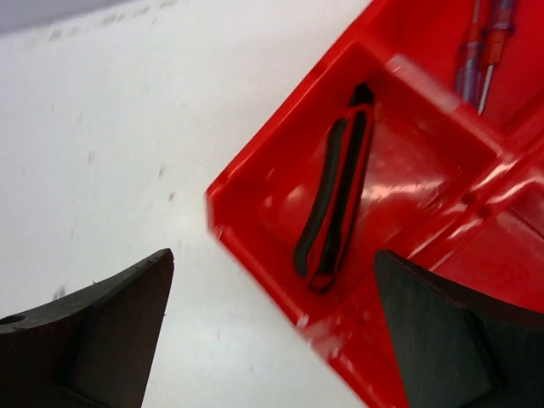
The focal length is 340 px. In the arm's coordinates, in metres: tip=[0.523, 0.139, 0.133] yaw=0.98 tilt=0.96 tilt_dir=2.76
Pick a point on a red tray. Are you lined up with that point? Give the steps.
Red tray: pixel (454, 212)
Spot straight below the gripper: (312, 249)
Gap right in the image ≈ 0.089 m
Gap up in the image ≈ 0.022 m
Image right, in the arm's axes = (cos(yaw), sin(yaw)) = (cos(0.98), sin(0.98)) = (0.557, 0.830)
Image up, in the arm's axes = (-sin(yaw), cos(yaw)) = (-0.830, 0.557)
Move = gap right × image right + gap up × image up = 0.089 × (0.557, 0.830) + 0.022 × (-0.830, 0.557) = (0.031, 0.086) m
New position = tip + move = (0.523, 0.139) + (0.031, 0.086) = (0.554, 0.225) m
Distance to move = √(0.031² + 0.086²) = 0.091 m
Lined up (within 0.02 m)? 0.091 ≥ 0.02, so no
